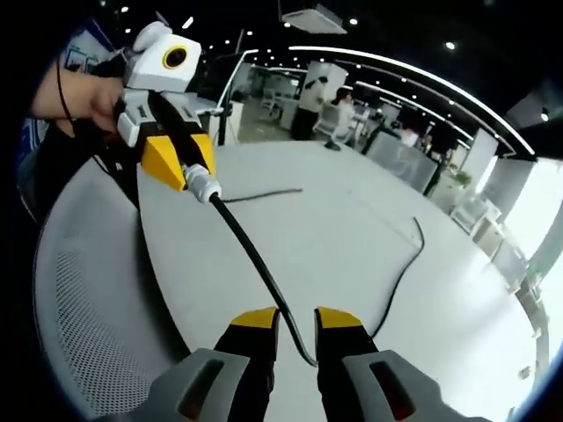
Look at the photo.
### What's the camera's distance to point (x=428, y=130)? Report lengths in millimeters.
2258 mm

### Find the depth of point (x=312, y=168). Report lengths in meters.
0.686 m

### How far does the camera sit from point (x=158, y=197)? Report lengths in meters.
0.359 m

